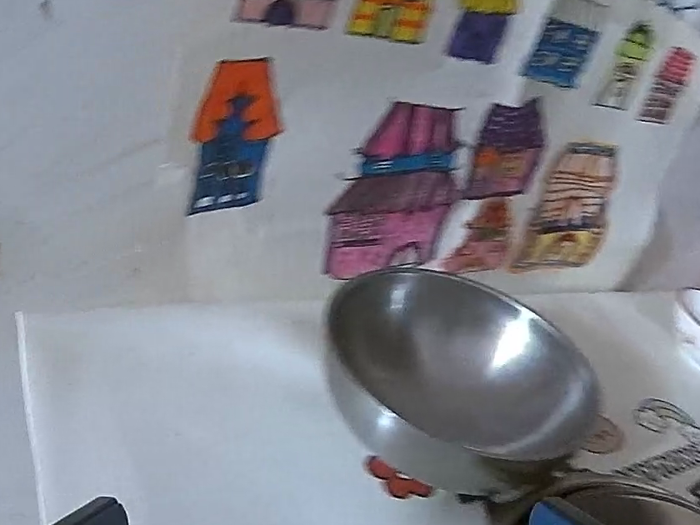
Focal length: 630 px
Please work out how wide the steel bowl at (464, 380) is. approx. 4.6 inches
